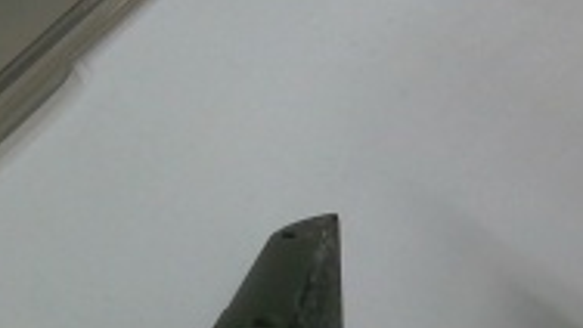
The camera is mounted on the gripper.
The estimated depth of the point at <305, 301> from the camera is 78 millimetres.
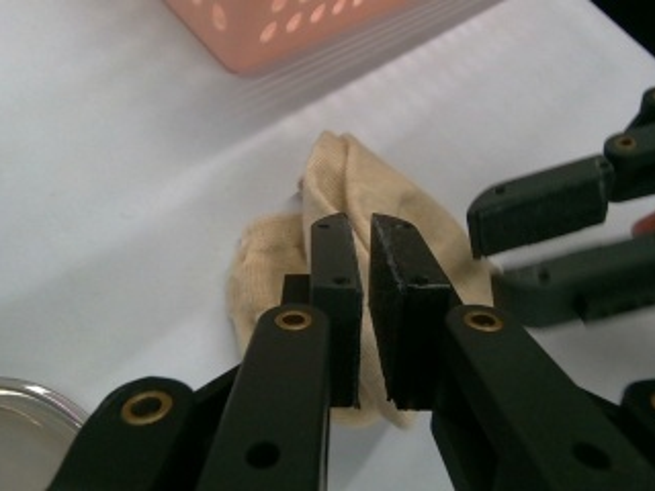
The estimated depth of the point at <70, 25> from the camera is 174 millimetres.
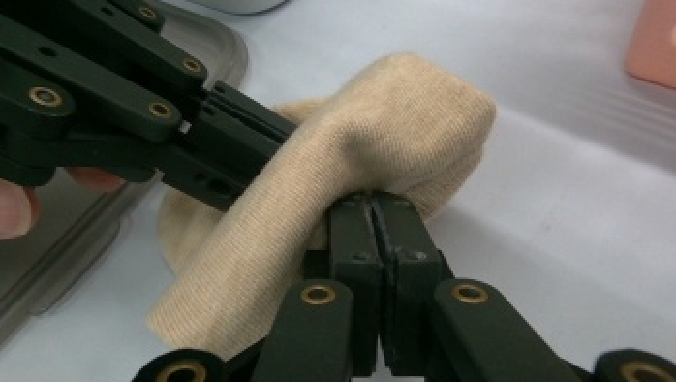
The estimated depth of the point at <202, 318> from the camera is 75 millimetres.
